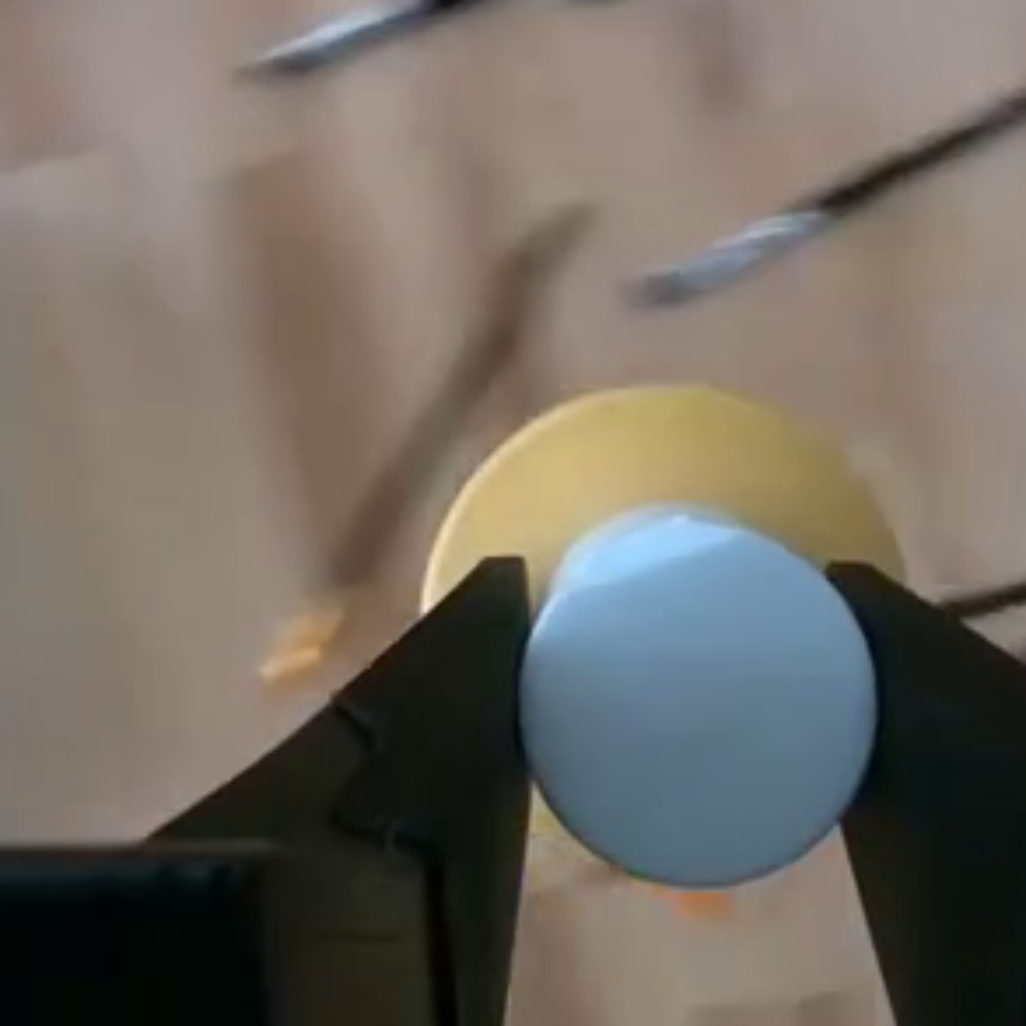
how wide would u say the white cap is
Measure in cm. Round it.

about 3 cm

